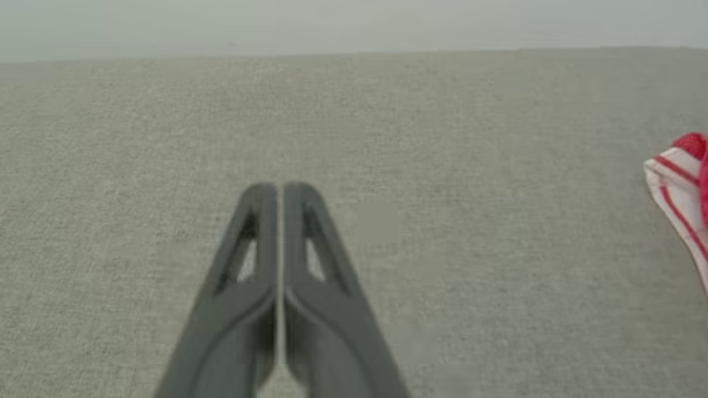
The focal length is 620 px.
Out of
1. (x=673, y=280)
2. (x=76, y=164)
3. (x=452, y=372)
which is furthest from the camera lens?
(x=76, y=164)

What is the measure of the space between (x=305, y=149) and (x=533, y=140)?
135mm

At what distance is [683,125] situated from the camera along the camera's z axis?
0.40 metres

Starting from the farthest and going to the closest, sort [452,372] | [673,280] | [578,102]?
[578,102], [673,280], [452,372]

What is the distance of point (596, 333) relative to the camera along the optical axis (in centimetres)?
27.1

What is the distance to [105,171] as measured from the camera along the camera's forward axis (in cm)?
34.6

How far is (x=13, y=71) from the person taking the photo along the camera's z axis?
1.554 ft

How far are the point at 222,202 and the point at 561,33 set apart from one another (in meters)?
0.47

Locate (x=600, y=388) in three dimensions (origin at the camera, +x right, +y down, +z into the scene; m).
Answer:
(0.093, 0.072, 0.252)

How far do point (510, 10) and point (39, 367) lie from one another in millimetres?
555

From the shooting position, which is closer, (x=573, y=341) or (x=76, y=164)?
(x=573, y=341)

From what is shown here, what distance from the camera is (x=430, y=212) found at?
323mm

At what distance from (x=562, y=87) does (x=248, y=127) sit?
0.715 feet

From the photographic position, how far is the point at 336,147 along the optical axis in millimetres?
369

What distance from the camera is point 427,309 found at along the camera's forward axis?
275 mm

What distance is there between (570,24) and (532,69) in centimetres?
22.1

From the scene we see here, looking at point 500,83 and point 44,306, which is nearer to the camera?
point 44,306

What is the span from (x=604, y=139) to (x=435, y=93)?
0.356 ft

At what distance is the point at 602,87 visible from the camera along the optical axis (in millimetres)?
441

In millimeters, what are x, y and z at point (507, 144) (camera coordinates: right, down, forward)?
(89, -33, 375)

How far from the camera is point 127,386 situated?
0.24 metres

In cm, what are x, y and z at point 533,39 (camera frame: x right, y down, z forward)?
(18.4, -16.7, 65.7)

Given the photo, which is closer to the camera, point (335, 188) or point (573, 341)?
point (573, 341)
